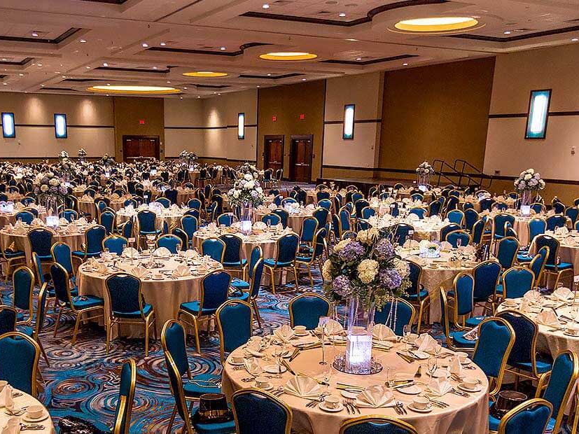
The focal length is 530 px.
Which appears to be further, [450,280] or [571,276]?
[571,276]

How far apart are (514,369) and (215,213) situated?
29.9ft

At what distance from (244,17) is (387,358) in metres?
8.77

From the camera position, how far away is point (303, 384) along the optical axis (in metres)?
3.26

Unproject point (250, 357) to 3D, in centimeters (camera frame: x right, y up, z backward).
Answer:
(-28, -97, -368)

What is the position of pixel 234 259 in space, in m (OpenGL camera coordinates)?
(-0.81, -0.61, -7.66)

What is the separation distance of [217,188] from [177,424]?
12277 millimetres

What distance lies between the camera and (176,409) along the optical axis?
364 centimetres

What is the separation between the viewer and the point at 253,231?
8633mm

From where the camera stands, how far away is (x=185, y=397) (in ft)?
11.9

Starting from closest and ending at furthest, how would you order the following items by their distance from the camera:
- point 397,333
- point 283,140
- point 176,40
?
point 397,333
point 176,40
point 283,140

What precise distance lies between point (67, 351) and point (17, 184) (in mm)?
11259

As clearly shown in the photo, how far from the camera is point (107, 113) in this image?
29.9 metres

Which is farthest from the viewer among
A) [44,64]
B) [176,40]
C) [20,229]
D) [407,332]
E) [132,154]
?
[132,154]

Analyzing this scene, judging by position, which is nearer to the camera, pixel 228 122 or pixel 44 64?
pixel 44 64

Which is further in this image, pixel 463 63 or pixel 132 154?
pixel 132 154

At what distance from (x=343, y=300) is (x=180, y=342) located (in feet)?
4.13

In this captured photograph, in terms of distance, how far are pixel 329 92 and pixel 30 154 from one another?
17102 millimetres

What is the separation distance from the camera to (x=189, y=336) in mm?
6095

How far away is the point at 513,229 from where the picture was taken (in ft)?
33.7

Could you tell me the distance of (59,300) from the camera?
6.28 metres

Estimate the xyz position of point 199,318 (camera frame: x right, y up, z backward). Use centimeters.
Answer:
(-101, -113, -583)

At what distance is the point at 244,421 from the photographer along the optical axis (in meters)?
2.99
